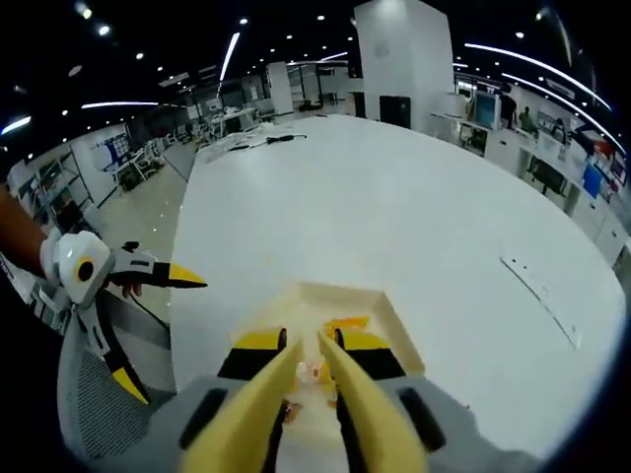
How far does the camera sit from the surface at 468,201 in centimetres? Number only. 42.1
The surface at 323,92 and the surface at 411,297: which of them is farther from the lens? surface at 323,92
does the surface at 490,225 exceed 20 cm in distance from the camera Yep.
